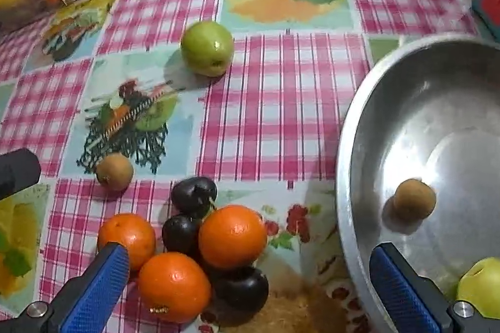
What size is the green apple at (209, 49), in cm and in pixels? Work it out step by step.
True size ≈ 3.8 cm
Endpoints: (180, 49), (234, 49)
Size in pixels = 234 - 180 = 54 px
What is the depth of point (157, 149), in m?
0.209
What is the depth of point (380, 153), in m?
0.174
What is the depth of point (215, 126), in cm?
20.8
